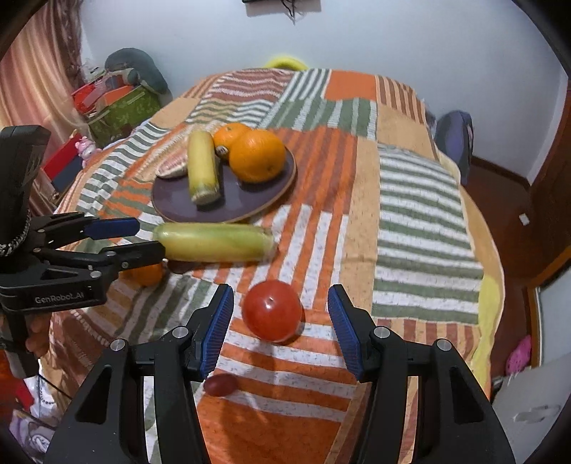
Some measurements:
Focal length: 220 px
Is the dark round plate near <241, 200> down or up from the red tomato near <270, 306>, going by the image?
up

Okay, so there's the dark round plate near <241, 200>. Is the red tomato near <270, 306> farther from the camera than that, or closer?
closer

Is the red tomato near <270, 306> too wide to be grasped by fingers that can open only to 9 cm? (yes/no)
no

